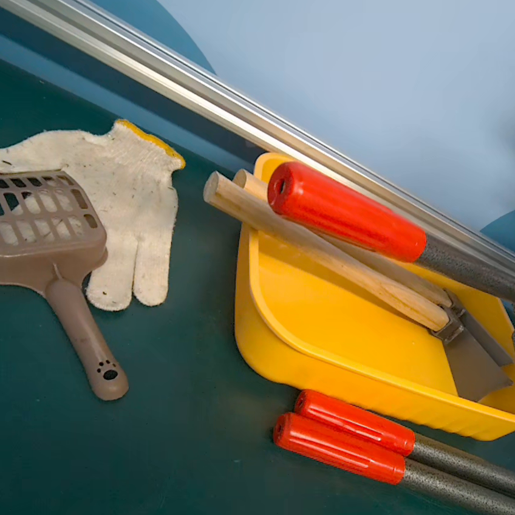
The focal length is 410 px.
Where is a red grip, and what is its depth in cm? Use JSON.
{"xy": [308, 197], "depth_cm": 26.3}
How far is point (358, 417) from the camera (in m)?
0.34
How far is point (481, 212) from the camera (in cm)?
59.0
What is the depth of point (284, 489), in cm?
29.2
